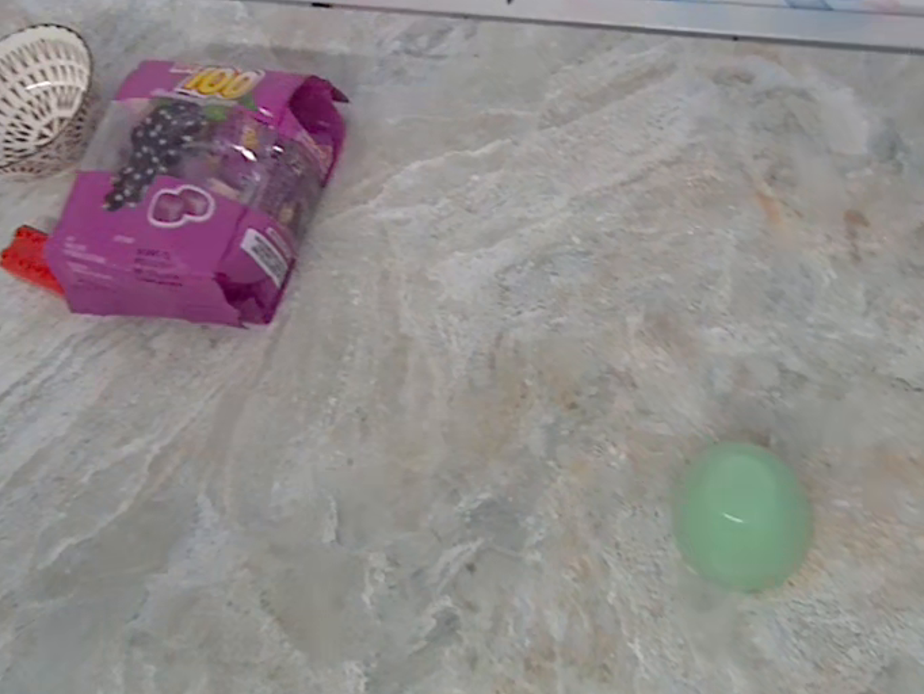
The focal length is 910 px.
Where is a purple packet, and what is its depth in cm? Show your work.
Location: (214, 143)
Opposite edges: (146, 315), (245, 68)
Span in the image = √((245 - 146)² + (315 - 68)²) = 266 px
Real span ≈ 15.2 cm
Distance from the camera = focal length × real span / span in the image = 910 × 15.2 / 266 = 52.0 cm
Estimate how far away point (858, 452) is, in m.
0.435
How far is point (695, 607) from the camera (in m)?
0.425
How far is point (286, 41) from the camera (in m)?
0.657
